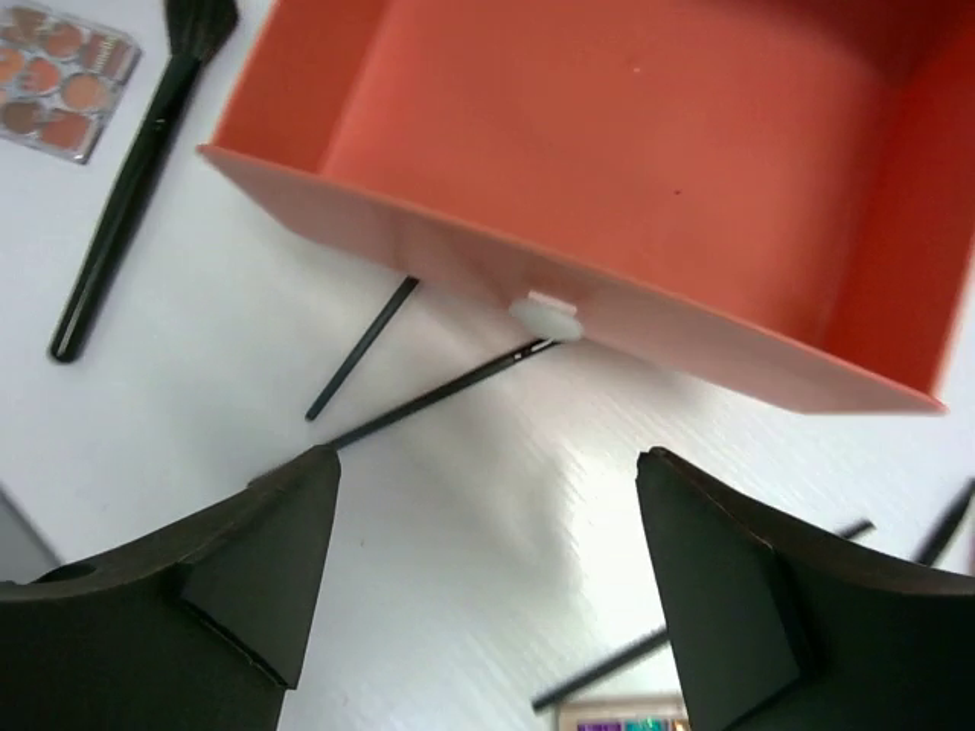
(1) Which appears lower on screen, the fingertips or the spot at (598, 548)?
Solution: the spot at (598, 548)
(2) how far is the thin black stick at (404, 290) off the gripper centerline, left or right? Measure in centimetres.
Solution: left 3.8 centimetres
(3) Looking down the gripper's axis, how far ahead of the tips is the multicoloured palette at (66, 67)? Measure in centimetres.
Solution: around 21.6 centimetres
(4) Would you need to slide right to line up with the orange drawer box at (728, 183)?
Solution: yes
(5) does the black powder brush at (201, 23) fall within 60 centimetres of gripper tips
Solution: yes
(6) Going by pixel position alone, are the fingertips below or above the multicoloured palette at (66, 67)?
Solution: below
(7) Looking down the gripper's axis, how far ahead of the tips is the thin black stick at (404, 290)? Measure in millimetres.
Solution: around 124 millimetres
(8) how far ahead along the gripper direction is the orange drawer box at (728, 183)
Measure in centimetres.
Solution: around 9.8 centimetres
